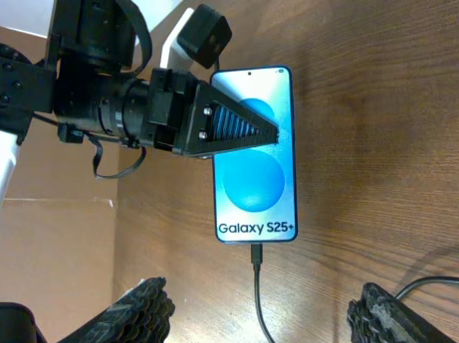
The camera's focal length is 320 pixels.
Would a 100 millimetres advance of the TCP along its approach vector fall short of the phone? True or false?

true

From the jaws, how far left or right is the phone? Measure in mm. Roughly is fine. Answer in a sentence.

It's 10 millimetres to the left.

